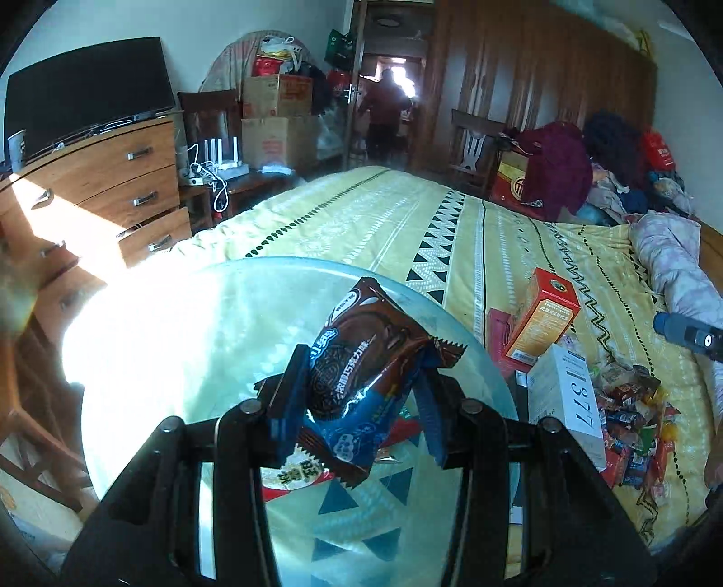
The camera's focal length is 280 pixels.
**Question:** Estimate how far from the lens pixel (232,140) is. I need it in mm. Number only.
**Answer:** 1280

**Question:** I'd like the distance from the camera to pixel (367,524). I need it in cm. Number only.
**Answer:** 19.0

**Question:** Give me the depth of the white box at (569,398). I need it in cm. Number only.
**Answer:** 19.9

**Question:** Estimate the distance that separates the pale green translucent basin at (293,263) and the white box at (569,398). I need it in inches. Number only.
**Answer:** 13.2

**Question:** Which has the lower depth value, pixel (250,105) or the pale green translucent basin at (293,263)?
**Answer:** pale green translucent basin at (293,263)

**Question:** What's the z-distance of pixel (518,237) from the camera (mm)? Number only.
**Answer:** 866

